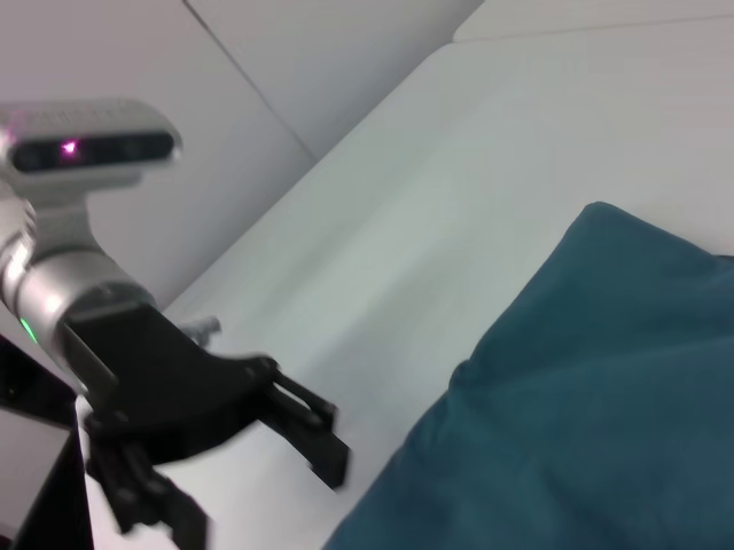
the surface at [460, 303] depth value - 459 millimetres
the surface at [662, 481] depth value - 279 millimetres
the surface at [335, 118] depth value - 882 millimetres
